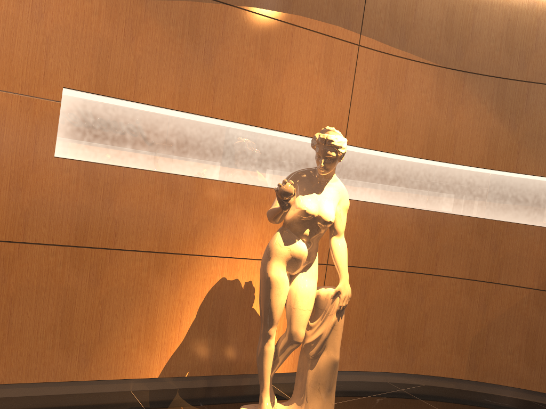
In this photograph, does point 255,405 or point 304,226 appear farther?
point 255,405

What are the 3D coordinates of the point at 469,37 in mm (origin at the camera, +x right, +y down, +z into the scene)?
(1577, -1342, 3796)

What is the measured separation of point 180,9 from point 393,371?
3138 mm

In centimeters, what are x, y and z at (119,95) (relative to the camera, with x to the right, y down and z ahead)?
(-93, -66, 286)

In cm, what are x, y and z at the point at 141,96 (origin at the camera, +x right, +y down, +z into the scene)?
(-81, -67, 292)

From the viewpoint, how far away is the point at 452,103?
3802 millimetres

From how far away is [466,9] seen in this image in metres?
3.78

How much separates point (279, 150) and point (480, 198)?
5.79 feet

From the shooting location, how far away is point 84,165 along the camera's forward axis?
281 centimetres

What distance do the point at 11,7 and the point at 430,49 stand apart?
2916 millimetres

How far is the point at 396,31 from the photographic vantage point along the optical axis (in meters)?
3.65

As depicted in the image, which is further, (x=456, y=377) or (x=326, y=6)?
(x=456, y=377)

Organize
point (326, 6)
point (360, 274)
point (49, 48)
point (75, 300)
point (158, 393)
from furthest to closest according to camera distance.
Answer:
point (360, 274)
point (326, 6)
point (158, 393)
point (75, 300)
point (49, 48)

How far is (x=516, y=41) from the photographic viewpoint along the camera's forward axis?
3.83 metres

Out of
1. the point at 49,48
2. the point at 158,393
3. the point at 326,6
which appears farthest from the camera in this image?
the point at 326,6

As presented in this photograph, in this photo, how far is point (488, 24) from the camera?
3.81 m

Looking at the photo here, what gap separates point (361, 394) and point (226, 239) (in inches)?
62.4

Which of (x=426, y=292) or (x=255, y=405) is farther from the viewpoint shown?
(x=426, y=292)

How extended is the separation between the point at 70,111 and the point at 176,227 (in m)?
0.94

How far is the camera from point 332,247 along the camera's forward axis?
2839mm

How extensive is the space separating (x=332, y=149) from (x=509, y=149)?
2006 millimetres

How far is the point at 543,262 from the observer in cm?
386

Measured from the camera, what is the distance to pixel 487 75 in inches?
151
